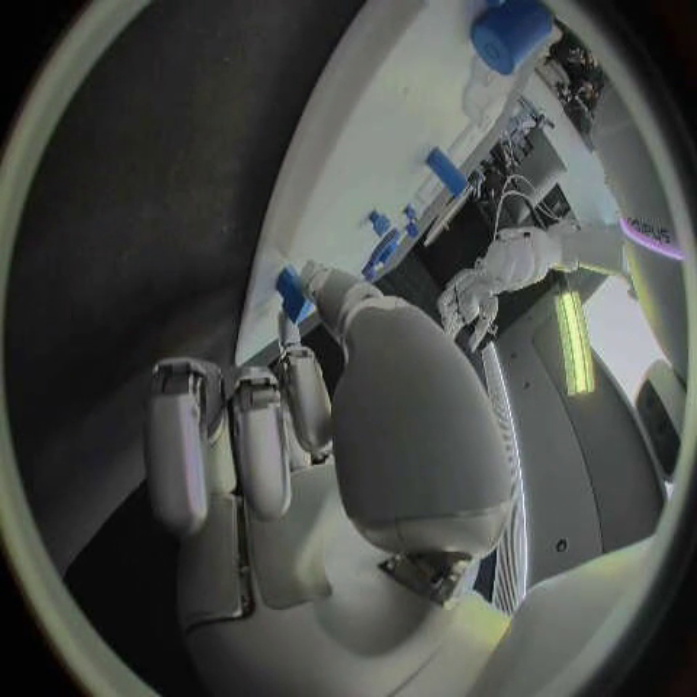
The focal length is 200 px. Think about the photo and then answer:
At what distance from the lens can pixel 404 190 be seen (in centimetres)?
16.9

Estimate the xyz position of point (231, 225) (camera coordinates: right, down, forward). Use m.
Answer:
(-0.051, -0.045, 0.075)

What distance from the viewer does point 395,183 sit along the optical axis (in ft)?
0.453

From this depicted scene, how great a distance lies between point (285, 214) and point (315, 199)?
0.016 m

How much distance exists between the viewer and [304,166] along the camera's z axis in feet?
0.228

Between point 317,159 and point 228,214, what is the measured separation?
4.2cm

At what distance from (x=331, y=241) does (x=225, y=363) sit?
0.434 ft

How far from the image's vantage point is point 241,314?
0.134 meters

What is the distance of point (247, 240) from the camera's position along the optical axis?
0.090 m

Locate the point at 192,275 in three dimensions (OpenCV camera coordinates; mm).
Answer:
(-70, -28, 74)

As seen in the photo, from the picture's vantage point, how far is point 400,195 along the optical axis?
0.172m

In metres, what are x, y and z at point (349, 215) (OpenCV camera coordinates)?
(0.005, -0.075, 0.127)

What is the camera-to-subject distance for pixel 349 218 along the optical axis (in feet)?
0.427

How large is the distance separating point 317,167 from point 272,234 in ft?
0.121

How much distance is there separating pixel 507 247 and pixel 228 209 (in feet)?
1.452

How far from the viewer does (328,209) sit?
101mm

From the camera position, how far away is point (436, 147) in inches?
4.81
